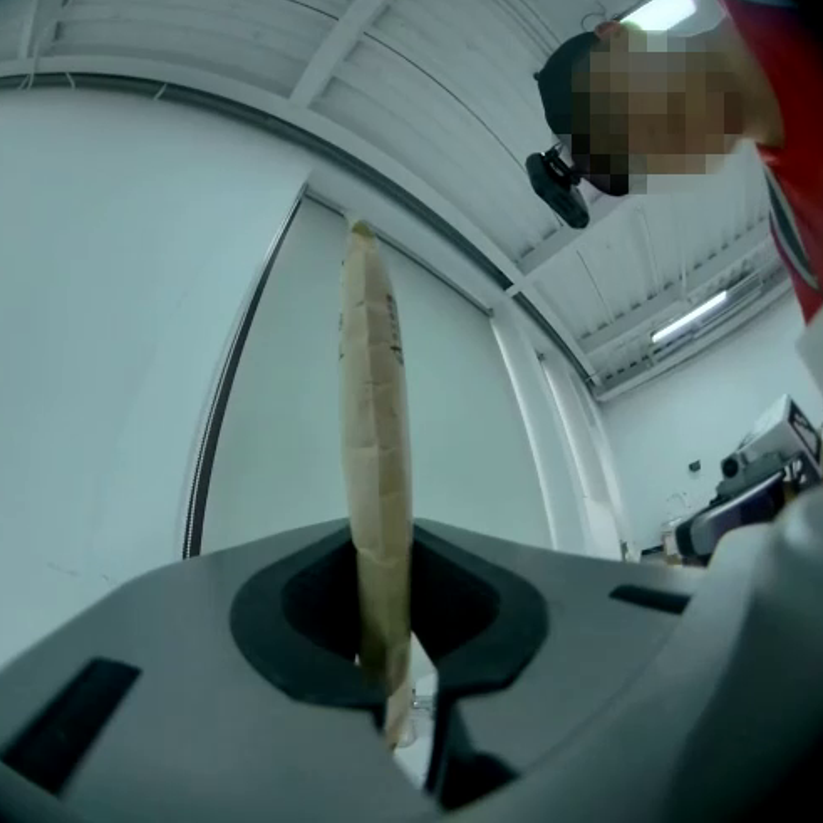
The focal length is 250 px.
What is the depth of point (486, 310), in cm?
182.9
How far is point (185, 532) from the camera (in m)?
0.335
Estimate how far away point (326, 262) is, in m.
0.899
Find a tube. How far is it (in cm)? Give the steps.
Location: (372, 466)
Edge pixels: (345, 487), (410, 483)
Apparent size = sqrt((410 - 345)**2 + (487 - 483)**2) = 65 px
Physical size ~ 2.2 cm
Depth = focal length * physical size / apparent size = 250 * 2.2 / 65 = 8.5 cm
